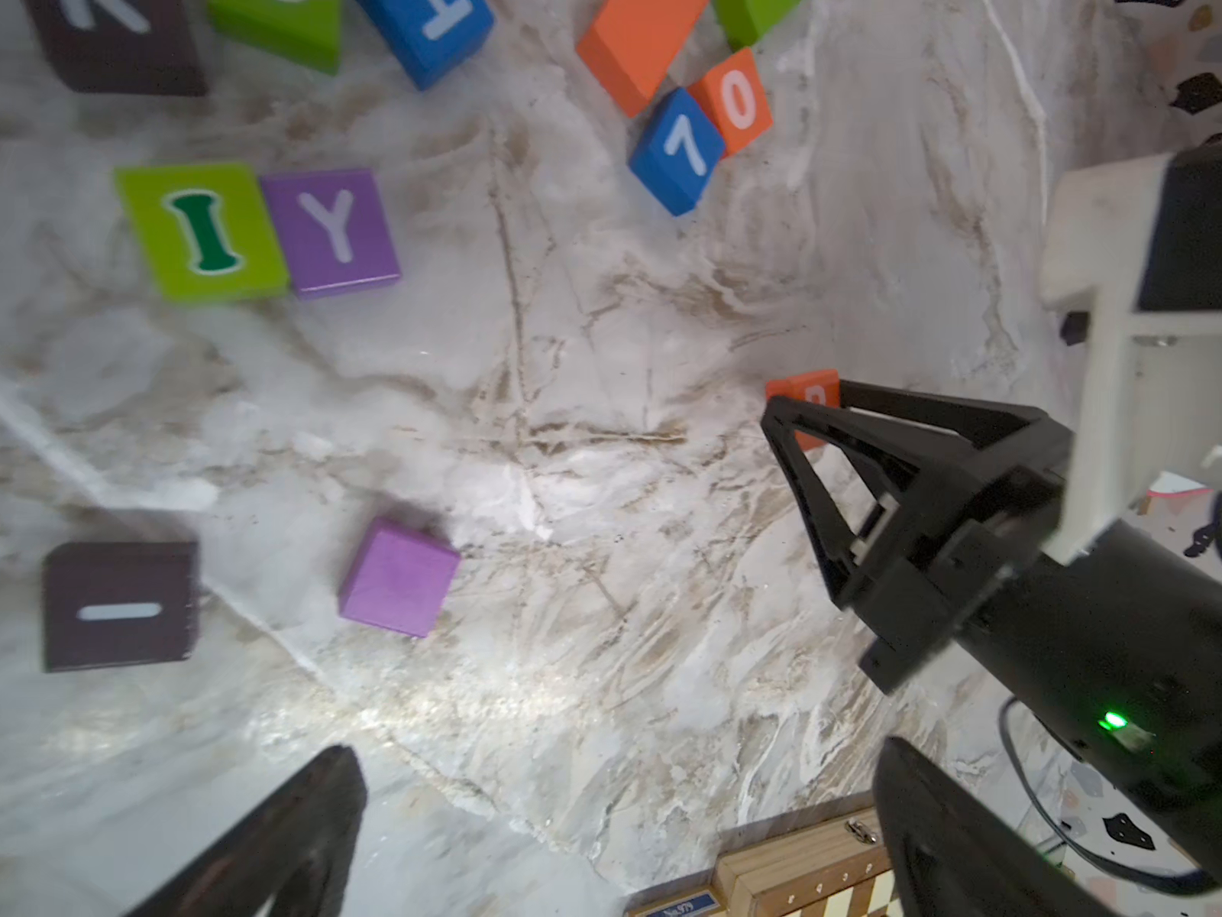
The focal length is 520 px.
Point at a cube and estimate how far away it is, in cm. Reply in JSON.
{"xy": [680, 147], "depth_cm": 19.9}
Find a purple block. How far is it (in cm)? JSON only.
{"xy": [329, 218], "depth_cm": 14.6}
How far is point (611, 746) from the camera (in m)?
0.247
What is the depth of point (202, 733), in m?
0.162
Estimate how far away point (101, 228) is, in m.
0.134
